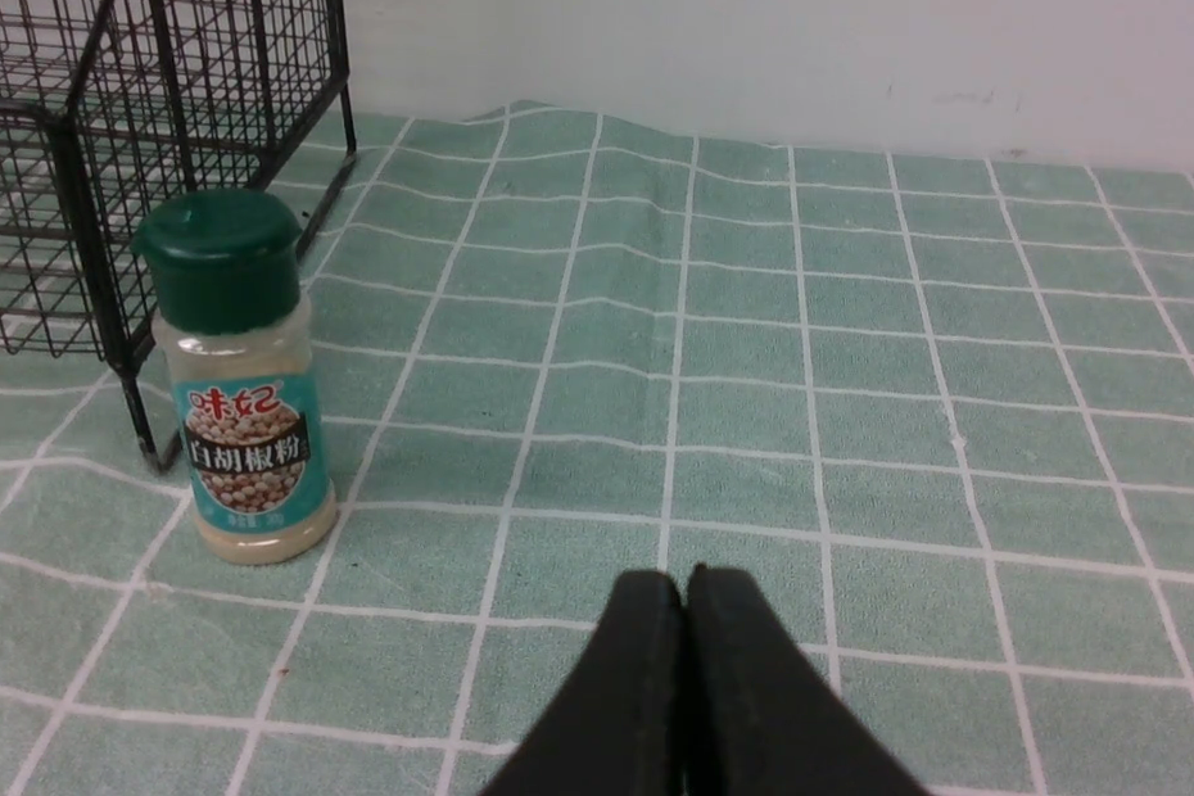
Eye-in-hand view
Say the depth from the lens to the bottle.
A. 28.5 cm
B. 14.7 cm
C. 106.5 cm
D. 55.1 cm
A

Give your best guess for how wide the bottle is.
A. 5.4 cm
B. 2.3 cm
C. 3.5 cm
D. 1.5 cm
C

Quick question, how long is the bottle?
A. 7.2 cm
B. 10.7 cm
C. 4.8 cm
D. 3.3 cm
B

